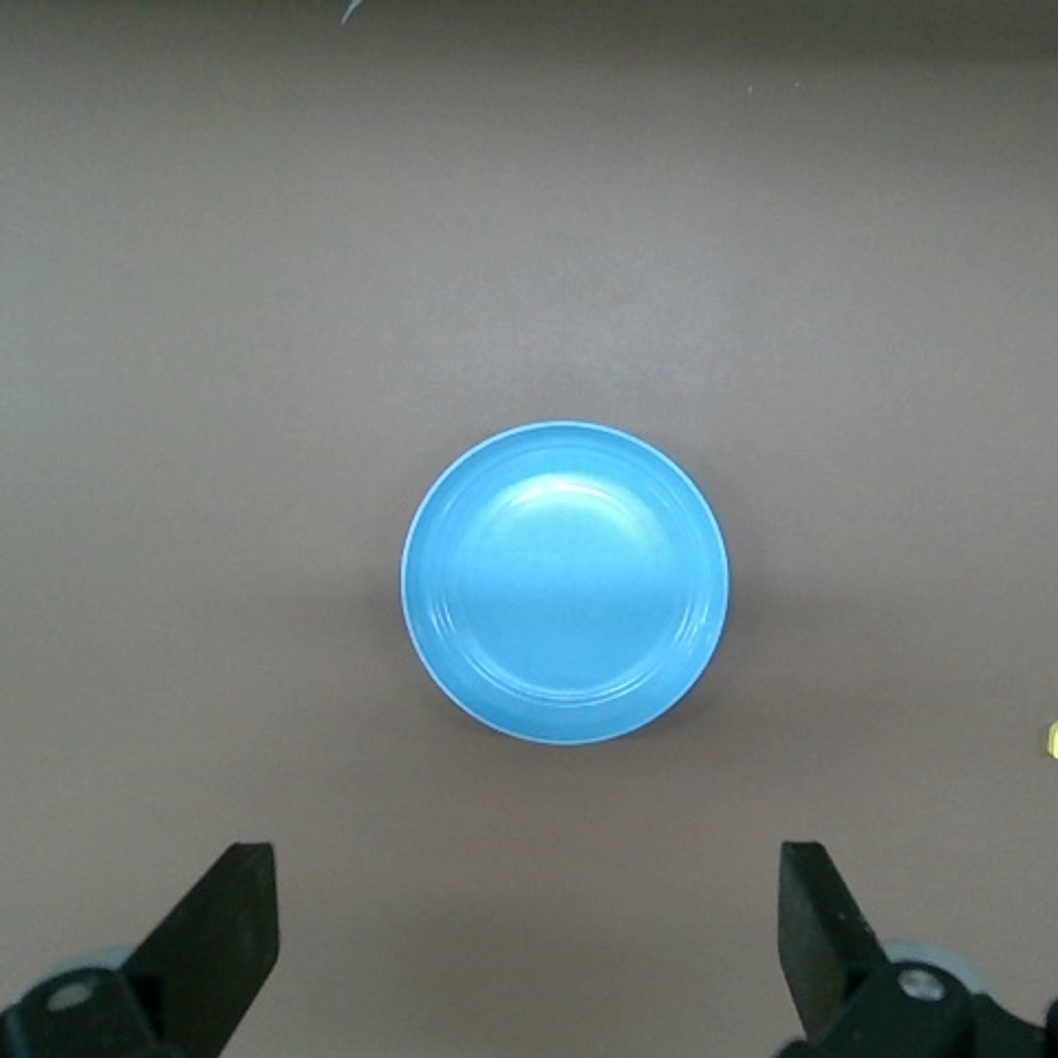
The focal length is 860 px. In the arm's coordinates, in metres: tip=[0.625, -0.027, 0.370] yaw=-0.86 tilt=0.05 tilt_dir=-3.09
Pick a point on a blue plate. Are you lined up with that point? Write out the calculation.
Blue plate: pixel (565, 567)
Where the gripper would land: (586, 563)
Offset right in the image ≈ -0.013 m
Offset up in the image ≈ -0.002 m
Image right, in the arm's axes = (cos(yaw), sin(yaw)) = (cos(-0.86), sin(-0.86)) = (0.652, -0.758)
Image up, in the arm's axes = (-sin(yaw), cos(yaw)) = (0.758, 0.652)
Move = offset right × image right + offset up × image up = -0.013 × (0.652, -0.758) + (-0.002) × (0.758, 0.652) = (-0.010, 0.009) m
Goal = tip + move = (0.625, -0.027) + (-0.010, 0.009) = (0.615, -0.018) m
Length of the move = √((-0.010)² + 0.009²) = 0.013 m
Lined up (within 0.02 m)? 0.013 < 0.02, so yes
